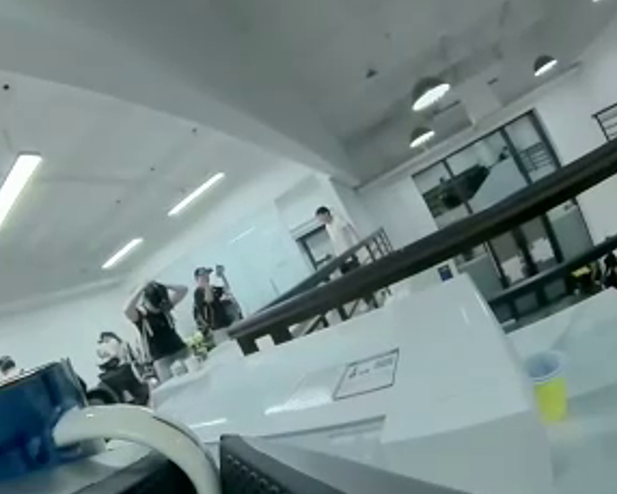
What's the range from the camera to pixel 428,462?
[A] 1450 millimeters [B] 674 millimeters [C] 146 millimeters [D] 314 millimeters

[C]

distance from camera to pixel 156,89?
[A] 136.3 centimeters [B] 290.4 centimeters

[A]

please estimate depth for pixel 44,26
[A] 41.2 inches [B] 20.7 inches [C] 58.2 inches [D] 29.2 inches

[D]

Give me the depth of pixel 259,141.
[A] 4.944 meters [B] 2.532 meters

[B]

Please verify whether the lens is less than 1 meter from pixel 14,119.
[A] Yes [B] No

[B]

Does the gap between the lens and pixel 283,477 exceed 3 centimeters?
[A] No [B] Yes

[B]

